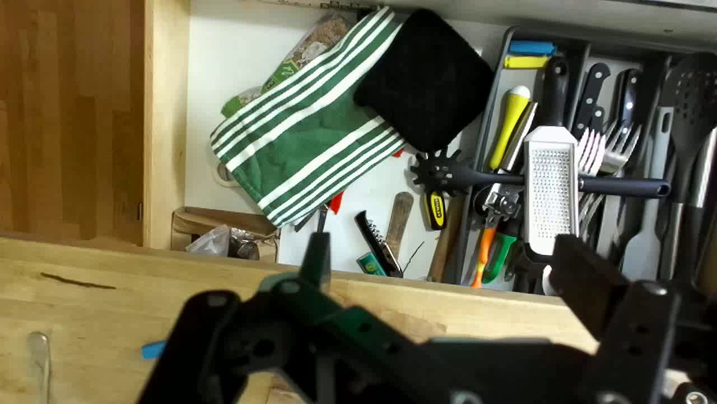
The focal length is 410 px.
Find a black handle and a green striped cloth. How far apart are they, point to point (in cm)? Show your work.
Black handle: pixel (556, 68), depth ≈ 53.7 cm
Green striped cloth: pixel (299, 142), depth ≈ 53.9 cm
Difference across the image ≈ 34.9 cm
Depth difference = 53.9 − 53.7 = 0.2 cm
Total distance = √(difference across the image² + depth difference²) = √(34.9² + 0.2²) = 34.9 cm
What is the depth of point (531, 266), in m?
0.607
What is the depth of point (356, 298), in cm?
44.7
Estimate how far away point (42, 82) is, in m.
1.394
